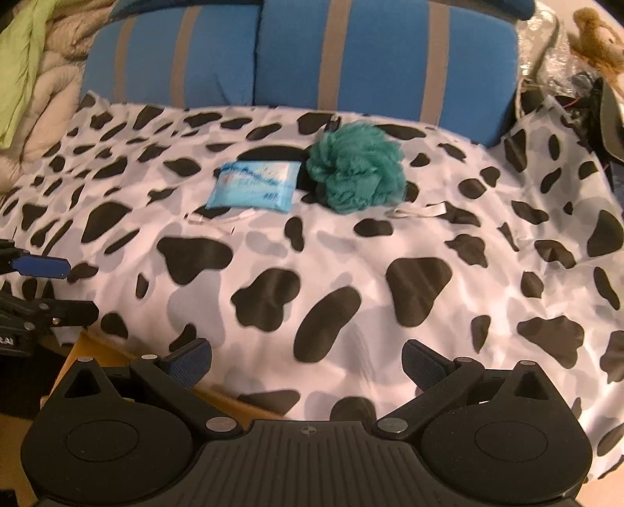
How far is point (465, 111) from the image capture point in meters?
0.48

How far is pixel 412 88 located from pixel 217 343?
1.907ft

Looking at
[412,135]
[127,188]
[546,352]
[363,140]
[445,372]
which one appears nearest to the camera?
[445,372]

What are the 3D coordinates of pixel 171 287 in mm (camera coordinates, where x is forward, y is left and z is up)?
(306, 154, -18)

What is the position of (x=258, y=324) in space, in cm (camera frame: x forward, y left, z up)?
(28.4, 4.9, -5.2)

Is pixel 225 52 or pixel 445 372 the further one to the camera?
pixel 225 52

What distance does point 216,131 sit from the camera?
0.54m

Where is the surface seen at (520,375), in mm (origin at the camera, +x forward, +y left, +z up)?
(69, -66, -33)

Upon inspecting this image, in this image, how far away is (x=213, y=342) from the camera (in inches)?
10.95

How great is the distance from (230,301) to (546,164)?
1.890ft

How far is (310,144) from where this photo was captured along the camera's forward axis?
0.52 metres

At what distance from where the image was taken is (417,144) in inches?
18.87

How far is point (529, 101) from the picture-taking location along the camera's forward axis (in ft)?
1.31

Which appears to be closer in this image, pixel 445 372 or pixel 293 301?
pixel 445 372

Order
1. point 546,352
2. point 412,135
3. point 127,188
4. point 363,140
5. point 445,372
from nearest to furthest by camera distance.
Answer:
point 445,372
point 546,352
point 363,140
point 127,188
point 412,135

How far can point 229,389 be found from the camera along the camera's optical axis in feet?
0.86

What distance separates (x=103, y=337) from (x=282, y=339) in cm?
22.8

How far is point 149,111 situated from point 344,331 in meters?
0.76

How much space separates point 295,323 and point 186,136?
0.48 meters

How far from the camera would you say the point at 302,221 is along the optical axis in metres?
0.37

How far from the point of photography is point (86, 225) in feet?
1.19

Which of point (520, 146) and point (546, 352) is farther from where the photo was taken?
point (520, 146)

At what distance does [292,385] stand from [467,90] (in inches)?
24.40
